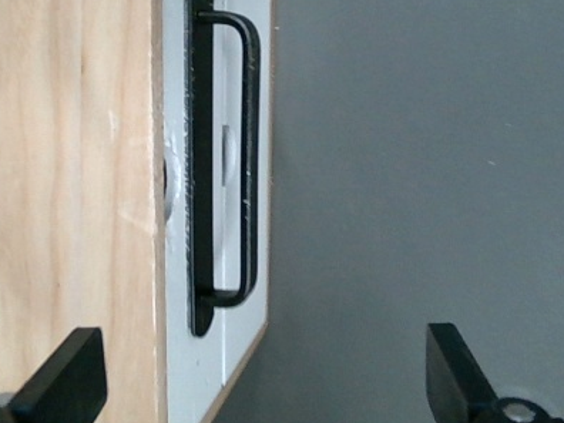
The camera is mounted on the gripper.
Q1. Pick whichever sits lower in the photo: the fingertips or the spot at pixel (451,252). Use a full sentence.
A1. The fingertips are lower in the photo.

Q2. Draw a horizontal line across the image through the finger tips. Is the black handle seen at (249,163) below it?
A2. No.

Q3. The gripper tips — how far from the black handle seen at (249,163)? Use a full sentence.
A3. From the fingertips, the distance to the black handle seen at (249,163) comes to 14.8 cm.

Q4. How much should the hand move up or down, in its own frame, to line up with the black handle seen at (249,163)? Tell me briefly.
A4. Move the gripper 4.5 cm up.

